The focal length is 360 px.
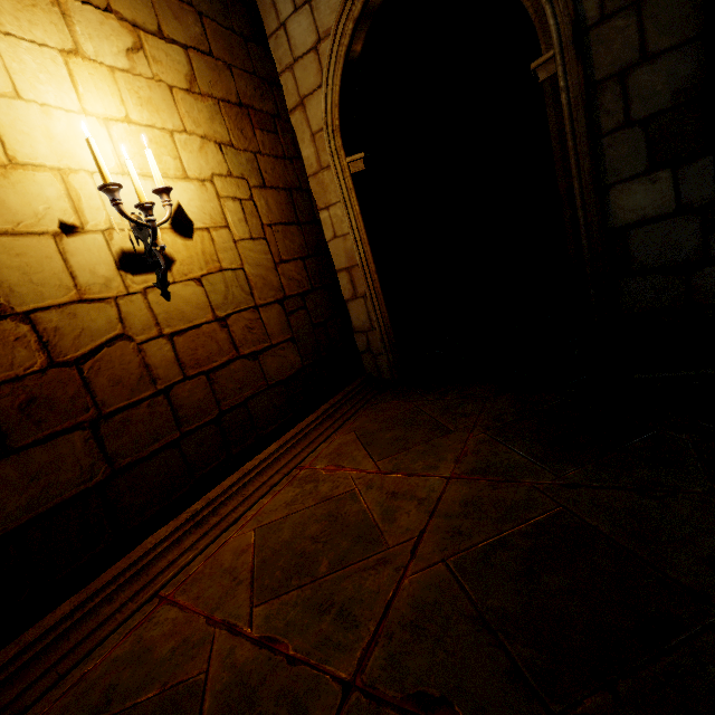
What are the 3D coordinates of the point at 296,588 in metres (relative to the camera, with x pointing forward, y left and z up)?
(1.77, 0.30, -1.14)

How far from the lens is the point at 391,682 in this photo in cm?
125

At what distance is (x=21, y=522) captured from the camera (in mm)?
1774

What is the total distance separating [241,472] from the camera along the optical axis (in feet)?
9.08

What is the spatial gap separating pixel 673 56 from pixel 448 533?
11.2 ft

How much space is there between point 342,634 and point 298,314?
272cm

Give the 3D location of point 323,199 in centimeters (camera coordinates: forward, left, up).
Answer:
(403, 38, 178)

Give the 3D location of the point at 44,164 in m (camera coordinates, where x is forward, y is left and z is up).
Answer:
(2.02, 1.77, 1.09)

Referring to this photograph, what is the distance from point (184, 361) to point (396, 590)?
198cm

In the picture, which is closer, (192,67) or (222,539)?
(222,539)

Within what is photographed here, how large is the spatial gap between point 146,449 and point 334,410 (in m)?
1.81

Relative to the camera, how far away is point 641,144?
103 inches

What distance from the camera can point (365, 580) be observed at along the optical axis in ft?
5.57

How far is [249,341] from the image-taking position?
306 cm

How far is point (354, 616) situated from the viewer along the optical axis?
5.03 feet

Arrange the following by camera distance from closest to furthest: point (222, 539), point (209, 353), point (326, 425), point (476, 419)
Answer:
point (222, 539) → point (209, 353) → point (476, 419) → point (326, 425)

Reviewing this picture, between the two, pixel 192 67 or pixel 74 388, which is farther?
pixel 192 67

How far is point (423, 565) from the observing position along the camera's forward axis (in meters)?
1.68

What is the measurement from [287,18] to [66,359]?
3862mm

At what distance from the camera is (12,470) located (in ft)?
5.81

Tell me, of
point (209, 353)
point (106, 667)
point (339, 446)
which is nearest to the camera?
point (106, 667)

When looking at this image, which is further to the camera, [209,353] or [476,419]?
[476,419]

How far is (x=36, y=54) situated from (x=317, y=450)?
10.5 feet
